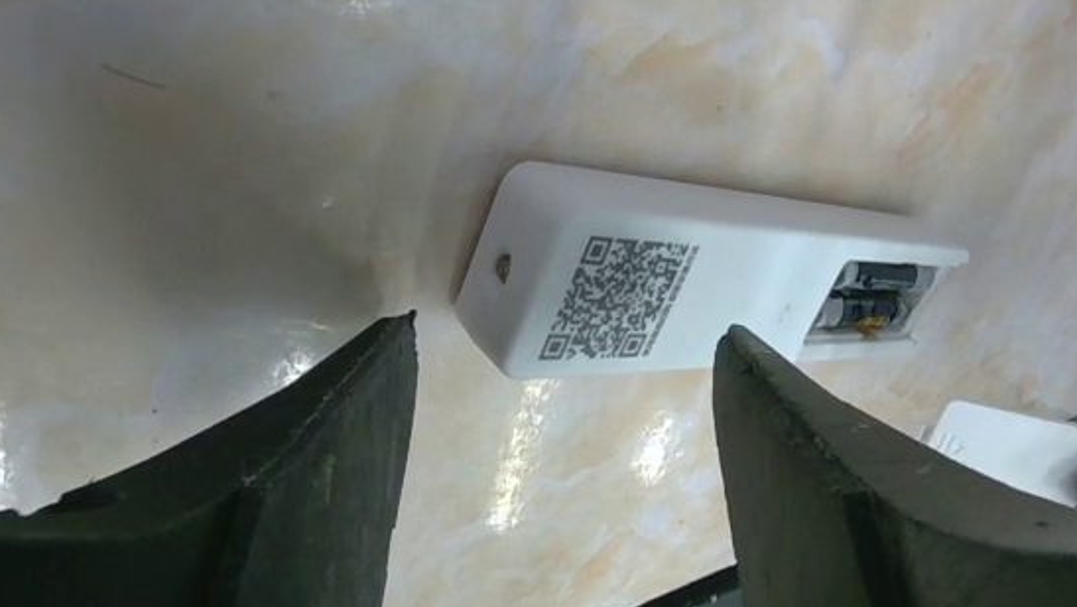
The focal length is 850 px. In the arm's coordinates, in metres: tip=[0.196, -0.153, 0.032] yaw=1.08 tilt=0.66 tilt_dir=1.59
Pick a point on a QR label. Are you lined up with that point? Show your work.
QR label: pixel (633, 270)
Spot straight below the gripper: (551, 341)
Offset right in the picture ~ 0.018 m
Offset up in the picture ~ 0.009 m
Picture right, in the arm's axes = (cos(yaw), sin(yaw)) = (cos(1.08), sin(1.08)) = (0.471, 0.882)
Picture up, in the arm's axes = (-sin(yaw), cos(yaw)) = (-0.882, 0.471)
Move = offset right * picture right + offset up * picture up = 0.018 * (0.471, 0.882) + 0.009 * (-0.882, 0.471) = (0.001, 0.020) m
Goal = tip + move = (0.196, -0.153) + (0.001, 0.020) = (0.197, -0.133) m
Length of the move = sqrt(0.001**2 + 0.020**2) = 0.02002 m
Lined up (within 0.02 m)? 0.02002 >= 0.02, so no
